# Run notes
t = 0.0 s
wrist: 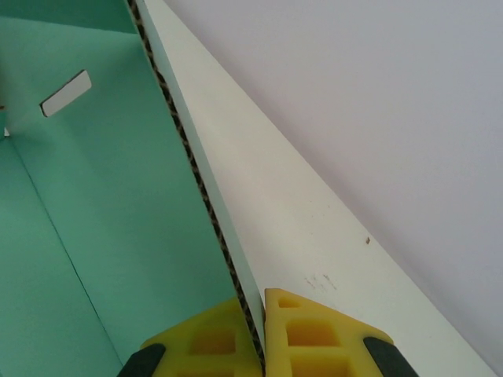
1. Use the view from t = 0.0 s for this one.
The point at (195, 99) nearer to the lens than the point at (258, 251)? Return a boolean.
false
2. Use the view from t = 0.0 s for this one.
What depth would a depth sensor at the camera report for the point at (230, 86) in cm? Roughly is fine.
43 cm
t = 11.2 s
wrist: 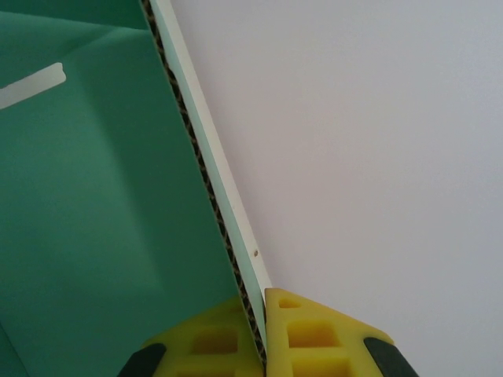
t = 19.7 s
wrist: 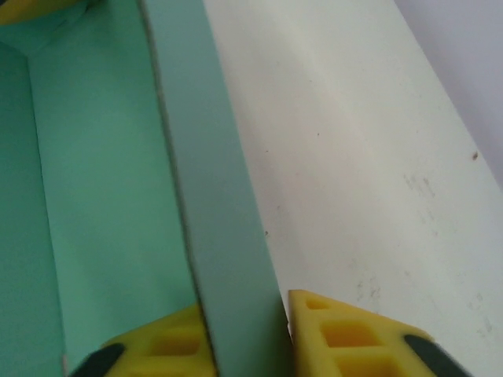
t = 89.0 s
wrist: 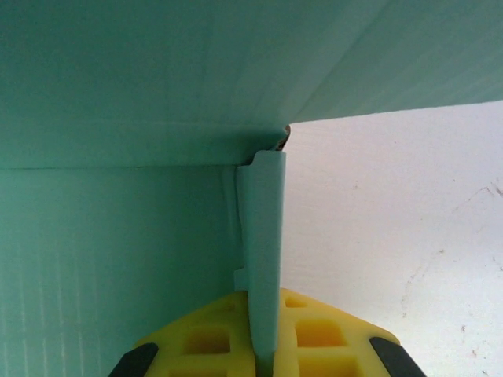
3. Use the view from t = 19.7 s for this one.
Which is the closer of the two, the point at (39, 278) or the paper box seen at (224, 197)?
the paper box seen at (224, 197)
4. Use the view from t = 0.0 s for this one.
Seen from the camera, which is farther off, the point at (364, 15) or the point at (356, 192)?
the point at (356, 192)
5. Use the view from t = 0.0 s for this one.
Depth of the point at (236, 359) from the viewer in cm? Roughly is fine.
6 cm
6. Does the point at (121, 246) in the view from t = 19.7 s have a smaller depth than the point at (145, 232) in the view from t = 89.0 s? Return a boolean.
false
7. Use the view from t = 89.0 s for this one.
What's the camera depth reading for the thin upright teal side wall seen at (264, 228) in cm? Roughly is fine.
6 cm
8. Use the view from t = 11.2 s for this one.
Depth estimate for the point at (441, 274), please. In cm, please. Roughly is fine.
36 cm
